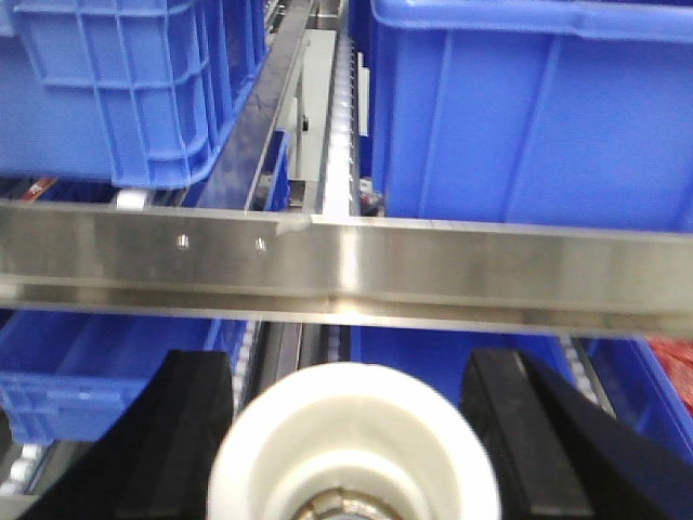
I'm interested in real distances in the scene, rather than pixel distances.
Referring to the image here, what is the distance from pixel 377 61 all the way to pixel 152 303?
0.816 ft

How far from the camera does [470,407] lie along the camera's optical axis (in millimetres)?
109

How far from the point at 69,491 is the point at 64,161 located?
1.396ft

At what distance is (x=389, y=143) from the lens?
0.387m

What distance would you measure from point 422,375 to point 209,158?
59.9cm

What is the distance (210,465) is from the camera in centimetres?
9.1

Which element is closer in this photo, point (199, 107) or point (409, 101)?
point (409, 101)

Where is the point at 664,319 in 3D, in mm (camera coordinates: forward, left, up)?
(426, -252, -60)

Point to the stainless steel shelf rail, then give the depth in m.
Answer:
[433,265], 0.400 m

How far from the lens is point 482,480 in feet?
0.279

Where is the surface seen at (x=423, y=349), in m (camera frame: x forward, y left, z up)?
(0.954, -0.141, -0.190)

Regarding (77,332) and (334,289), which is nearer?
(334,289)

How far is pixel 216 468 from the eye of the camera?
8.8 centimetres

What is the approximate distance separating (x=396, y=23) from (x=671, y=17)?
15.5 cm

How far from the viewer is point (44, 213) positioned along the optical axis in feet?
1.276

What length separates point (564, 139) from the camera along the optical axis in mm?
368

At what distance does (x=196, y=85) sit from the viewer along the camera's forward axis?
16.99 inches

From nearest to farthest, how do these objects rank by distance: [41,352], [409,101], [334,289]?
[409,101]
[334,289]
[41,352]
